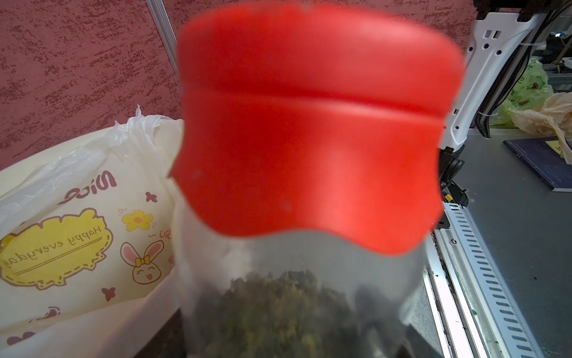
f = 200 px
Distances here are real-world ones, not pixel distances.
Operator: The spot at pixel (x=91, y=296) is how far from the spot at pixel (x=472, y=188)?
Robot: Just about 0.751 meters.
Operator: Work out how far the spot at pixel (x=499, y=62) is from the spot at pixel (x=166, y=179).
Robot: approx 0.505 meters
Operator: How far away does the spot at pixel (x=491, y=202) sit from the point where this was shot?
Robot: It's roughly 0.472 meters from the lens.
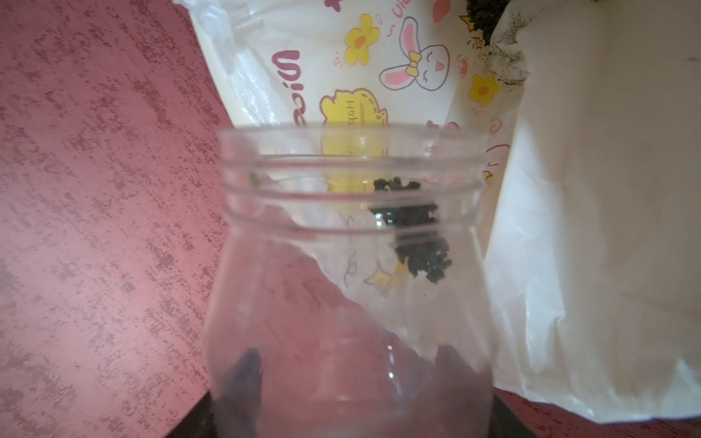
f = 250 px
Operator: The spot at pixel (x=190, y=53) is how far from the bin at (x=489, y=15)?
Robot: Just about 0.413 meters.
Operator: Work out how far the spot at pixel (x=512, y=191) is from the spot at pixel (x=159, y=260).
Robot: approx 0.438 meters
Operator: How far away does the spot at pixel (x=617, y=337) sit from the point where this was shot?
Robot: It's roughly 0.079 meters from the lens.
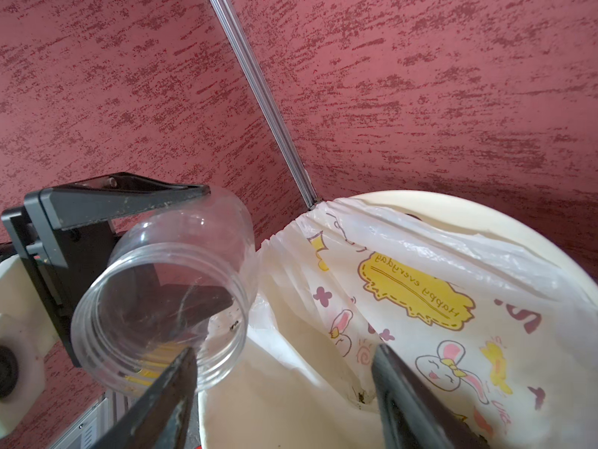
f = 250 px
Operator: The spot at pixel (x=193, y=198) is how far from the printed white bag at (x=412, y=296)?
Robot: Just about 0.231 meters.
Operator: Work out how far the spot at pixel (x=569, y=370) is from the spot at pixel (x=79, y=271).
Robot: approx 0.286 meters
Operator: How far away does the printed white bag at (x=412, y=296) sit from the point where this was shot?
Robot: It's roughly 0.268 meters from the lens.
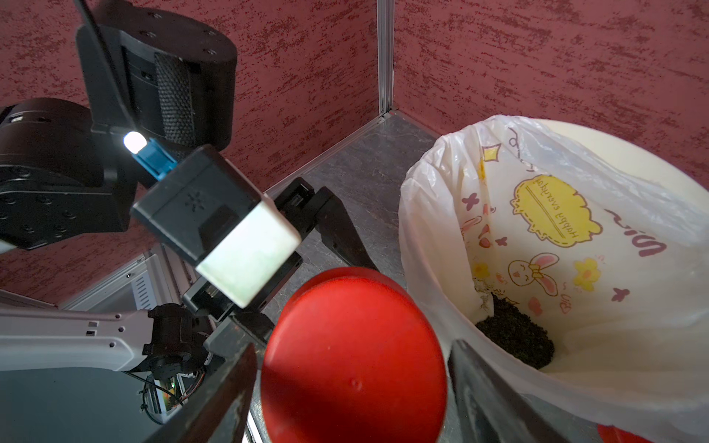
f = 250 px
Operator: The spot at pixel (x=159, y=88) is how far from the cream bin at (x=613, y=161)?
Robot: Just about 0.388 meters.
Operator: Work out how far the spot at pixel (x=566, y=164) is from the spot at pixel (x=364, y=374).
Robot: approx 0.297 meters
Operator: How far away does the spot at pixel (x=297, y=326) sit from the point where this was shot?
Robot: It's roughly 0.082 meters from the lens.
